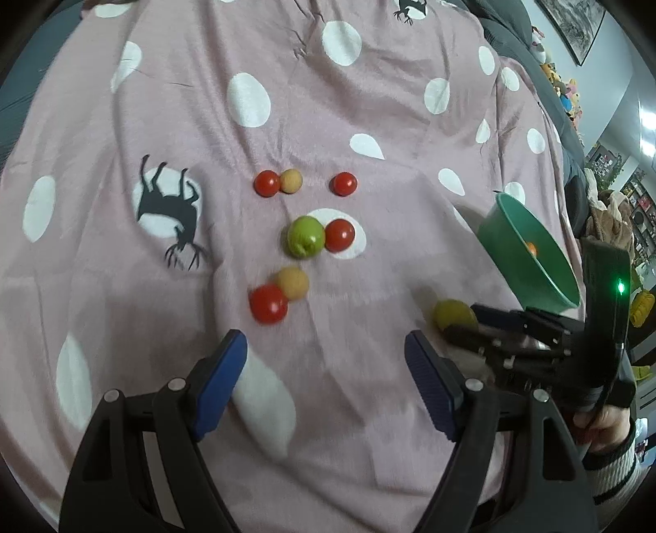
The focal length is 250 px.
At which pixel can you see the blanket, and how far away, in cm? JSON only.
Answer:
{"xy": [369, 103], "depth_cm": 31.0}

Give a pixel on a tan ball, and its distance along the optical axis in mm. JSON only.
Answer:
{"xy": [292, 282], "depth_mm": 185}

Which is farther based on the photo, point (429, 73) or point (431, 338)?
point (429, 73)

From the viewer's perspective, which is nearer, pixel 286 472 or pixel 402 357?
pixel 286 472

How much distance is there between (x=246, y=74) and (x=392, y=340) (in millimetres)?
316

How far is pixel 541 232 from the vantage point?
12.44 inches

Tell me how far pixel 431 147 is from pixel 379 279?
33.0cm

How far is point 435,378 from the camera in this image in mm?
77

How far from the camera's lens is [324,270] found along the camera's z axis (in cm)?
22.0

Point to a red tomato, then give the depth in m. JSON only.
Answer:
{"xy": [269, 304], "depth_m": 0.167}

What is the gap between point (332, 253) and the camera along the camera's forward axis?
0.235m

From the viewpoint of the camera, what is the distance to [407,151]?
392 mm

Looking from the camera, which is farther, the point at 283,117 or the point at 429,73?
the point at 429,73

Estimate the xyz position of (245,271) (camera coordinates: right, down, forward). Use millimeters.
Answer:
(-65, 3, 191)

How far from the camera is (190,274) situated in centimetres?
17.3

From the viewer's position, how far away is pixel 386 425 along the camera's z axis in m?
0.124

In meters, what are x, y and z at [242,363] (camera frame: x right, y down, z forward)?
(-0.039, 0.043, 0.103)

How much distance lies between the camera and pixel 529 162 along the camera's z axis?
433 millimetres

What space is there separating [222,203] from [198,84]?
152mm
